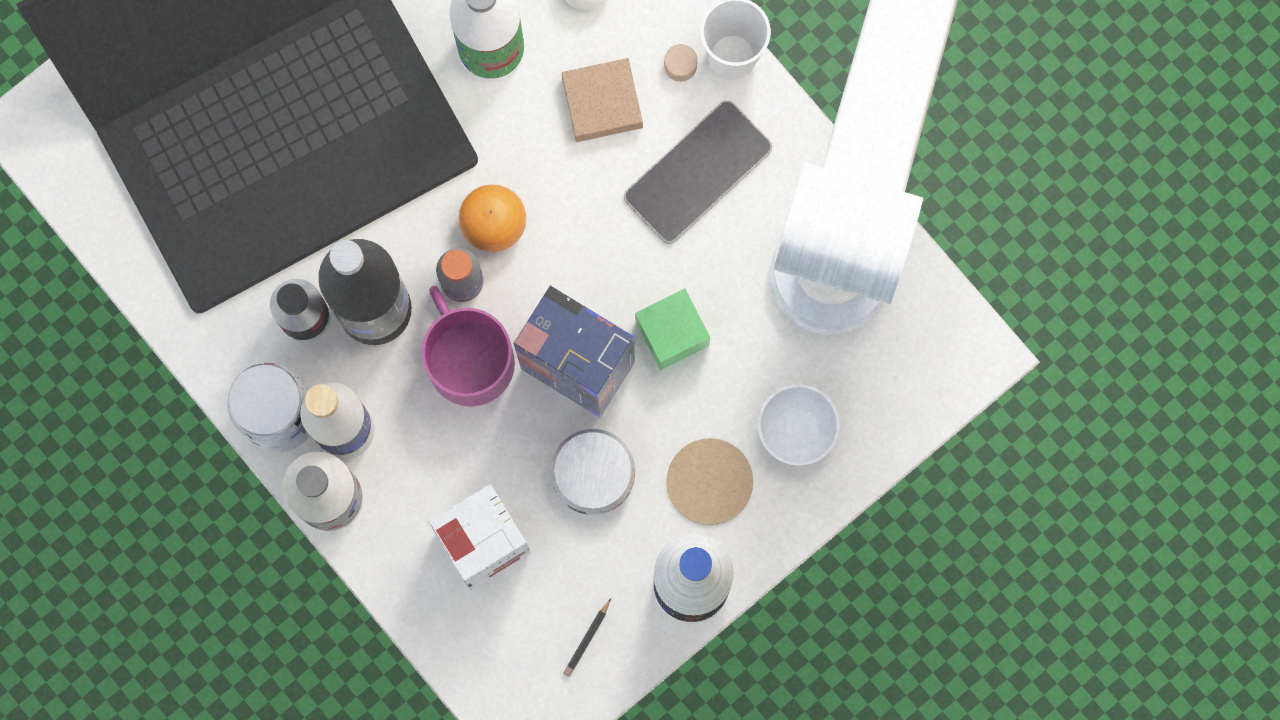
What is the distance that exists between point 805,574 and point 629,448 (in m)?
0.855

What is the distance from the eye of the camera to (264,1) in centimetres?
306.8

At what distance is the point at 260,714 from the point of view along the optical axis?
383.8 cm

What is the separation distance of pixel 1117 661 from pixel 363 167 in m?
1.311

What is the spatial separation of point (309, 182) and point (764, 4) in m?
1.059

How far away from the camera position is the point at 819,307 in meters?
3.044

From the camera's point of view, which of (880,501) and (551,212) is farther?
(880,501)

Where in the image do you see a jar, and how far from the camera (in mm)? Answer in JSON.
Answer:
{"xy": [268, 407], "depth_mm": 2947}

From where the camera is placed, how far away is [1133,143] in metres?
3.944

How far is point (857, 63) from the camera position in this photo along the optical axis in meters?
2.571

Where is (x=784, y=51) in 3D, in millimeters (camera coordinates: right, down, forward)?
(191, -408, 3964)

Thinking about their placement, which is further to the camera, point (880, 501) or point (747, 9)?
point (880, 501)

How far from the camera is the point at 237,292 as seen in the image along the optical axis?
10.081ft

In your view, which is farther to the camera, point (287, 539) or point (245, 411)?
point (287, 539)

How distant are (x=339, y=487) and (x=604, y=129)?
1.545 ft

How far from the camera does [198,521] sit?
387.4 centimetres

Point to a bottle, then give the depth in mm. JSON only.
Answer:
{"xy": [365, 291], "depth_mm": 2859}

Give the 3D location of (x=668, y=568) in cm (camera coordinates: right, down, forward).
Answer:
(2.7, 19.6, 282.3)

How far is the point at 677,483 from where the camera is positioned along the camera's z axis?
304.9 cm
